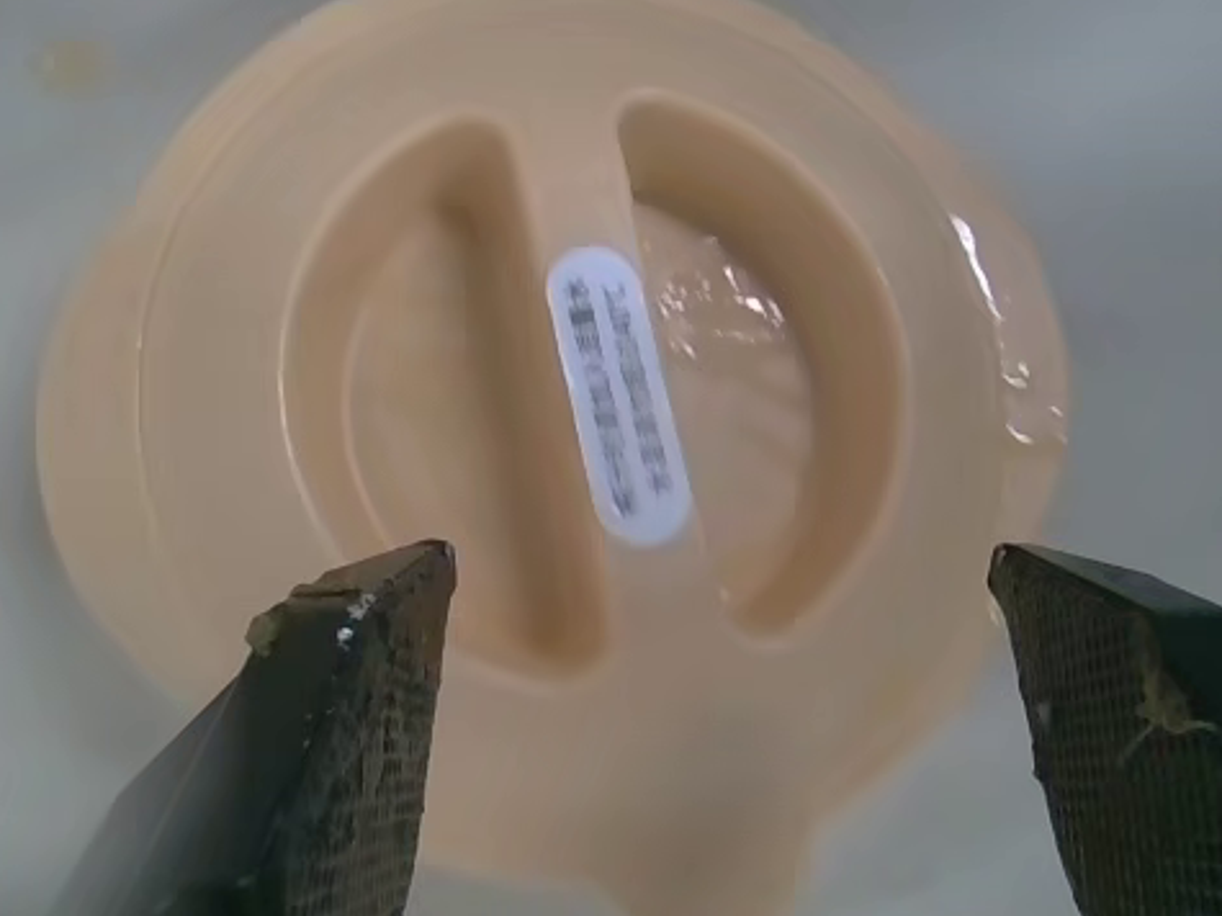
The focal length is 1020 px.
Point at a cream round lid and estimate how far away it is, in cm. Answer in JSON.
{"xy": [546, 263], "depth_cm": 13.3}
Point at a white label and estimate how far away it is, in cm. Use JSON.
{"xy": [598, 307], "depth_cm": 13.2}
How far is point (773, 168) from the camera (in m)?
0.148
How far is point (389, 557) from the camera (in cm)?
9.9
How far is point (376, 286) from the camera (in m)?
0.141
